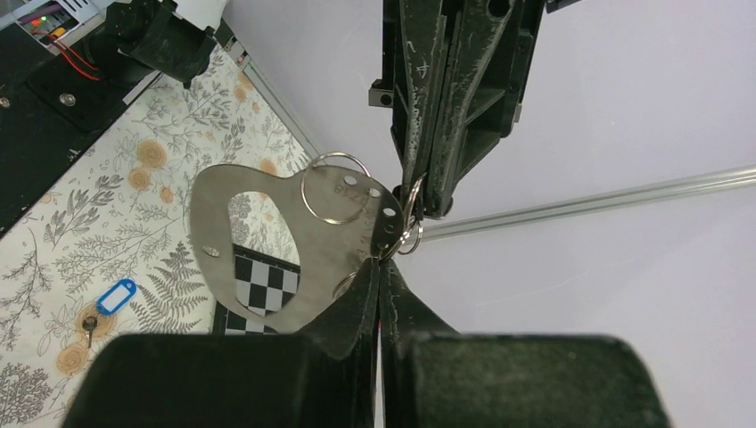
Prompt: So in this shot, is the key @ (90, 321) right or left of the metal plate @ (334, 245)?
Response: left

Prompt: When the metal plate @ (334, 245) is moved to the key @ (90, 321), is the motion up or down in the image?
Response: down

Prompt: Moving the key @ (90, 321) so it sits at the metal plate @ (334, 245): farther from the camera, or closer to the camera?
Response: closer

